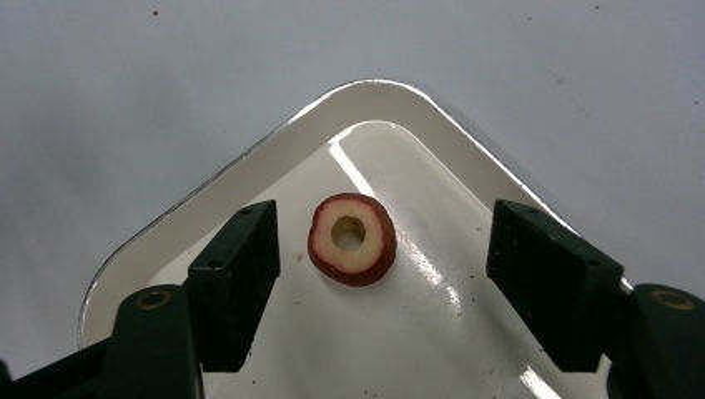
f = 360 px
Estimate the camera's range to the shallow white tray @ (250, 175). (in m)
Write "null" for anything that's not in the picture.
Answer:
~0.143 m
